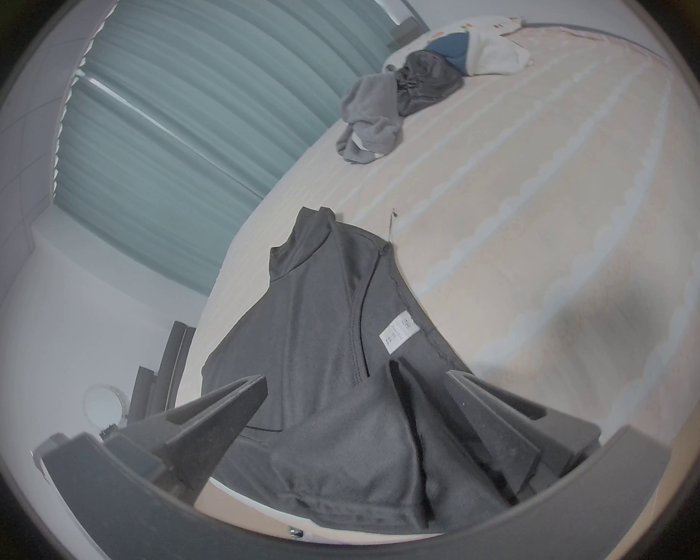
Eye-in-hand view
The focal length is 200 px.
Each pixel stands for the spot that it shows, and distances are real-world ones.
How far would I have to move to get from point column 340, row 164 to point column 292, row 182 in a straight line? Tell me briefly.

Point column 340, row 164 and point column 292, row 182 are 44.8cm apart.

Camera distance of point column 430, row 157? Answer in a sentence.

Along the camera's viewing axis, point column 430, row 157 is 22.7cm out.

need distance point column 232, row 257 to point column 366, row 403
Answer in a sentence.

Taking depth into account, point column 232, row 257 and point column 366, row 403 are 112.6cm apart.

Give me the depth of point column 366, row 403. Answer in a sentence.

The z-distance from the camera to point column 366, row 403 is 13.3cm.

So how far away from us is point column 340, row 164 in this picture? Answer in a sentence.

Relative to the camera, point column 340, row 164 sits at a depth of 44.3cm.

